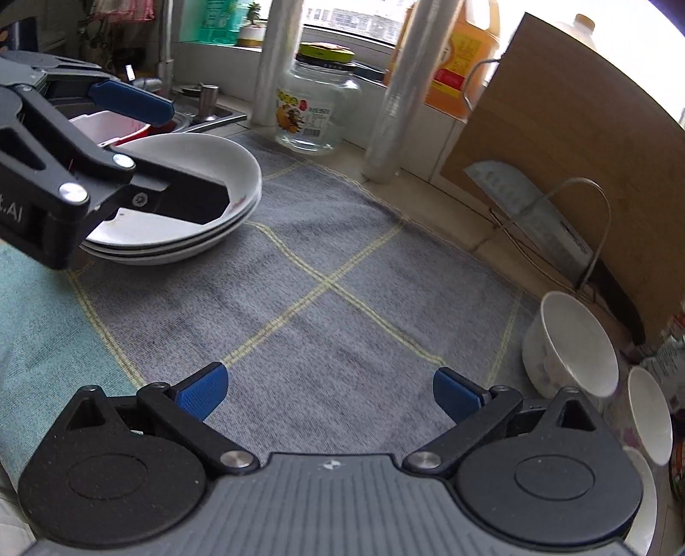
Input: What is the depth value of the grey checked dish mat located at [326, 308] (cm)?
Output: 23.9 cm
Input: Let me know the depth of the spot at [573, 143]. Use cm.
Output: 24.3 cm
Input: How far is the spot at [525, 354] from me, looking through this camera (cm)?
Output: 23.7 cm
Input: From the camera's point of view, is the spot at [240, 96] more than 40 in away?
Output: no
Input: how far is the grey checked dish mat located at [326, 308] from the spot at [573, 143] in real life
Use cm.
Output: 31.9 cm
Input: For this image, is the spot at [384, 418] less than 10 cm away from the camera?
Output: no
